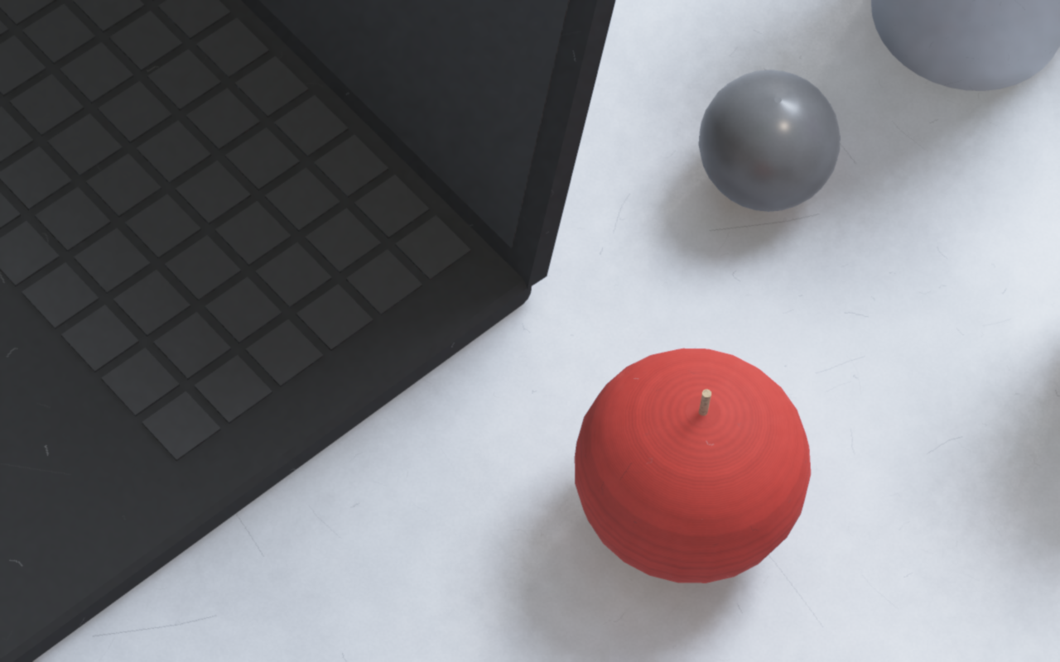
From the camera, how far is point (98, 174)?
932 mm

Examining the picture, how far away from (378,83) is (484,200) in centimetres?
4.9

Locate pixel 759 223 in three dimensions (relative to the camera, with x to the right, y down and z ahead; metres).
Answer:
(0.070, -0.033, 0.951)

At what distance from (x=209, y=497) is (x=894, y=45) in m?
0.267

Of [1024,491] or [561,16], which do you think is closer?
[561,16]

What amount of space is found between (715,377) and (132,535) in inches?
6.68

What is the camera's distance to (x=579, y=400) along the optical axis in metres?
0.916

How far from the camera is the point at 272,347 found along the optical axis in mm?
905

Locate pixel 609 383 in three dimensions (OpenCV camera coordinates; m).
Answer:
(0.022, 0.015, 0.868)

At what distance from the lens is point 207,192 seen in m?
0.931

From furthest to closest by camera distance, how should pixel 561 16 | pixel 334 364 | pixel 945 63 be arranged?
pixel 945 63
pixel 334 364
pixel 561 16

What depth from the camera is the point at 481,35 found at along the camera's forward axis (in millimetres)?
871

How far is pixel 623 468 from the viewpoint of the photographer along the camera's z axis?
2.775ft

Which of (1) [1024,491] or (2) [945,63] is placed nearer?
(1) [1024,491]

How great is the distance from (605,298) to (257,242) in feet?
0.347

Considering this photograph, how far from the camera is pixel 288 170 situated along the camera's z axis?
938 millimetres

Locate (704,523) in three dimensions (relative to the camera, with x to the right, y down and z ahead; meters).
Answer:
(0.047, 0.052, 0.842)

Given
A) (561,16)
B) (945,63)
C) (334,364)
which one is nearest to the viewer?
(561,16)

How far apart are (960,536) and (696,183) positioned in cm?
14.1

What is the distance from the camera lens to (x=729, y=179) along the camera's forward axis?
3.048ft

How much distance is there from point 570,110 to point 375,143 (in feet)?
0.347

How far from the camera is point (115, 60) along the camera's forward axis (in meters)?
0.954

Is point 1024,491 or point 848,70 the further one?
point 848,70
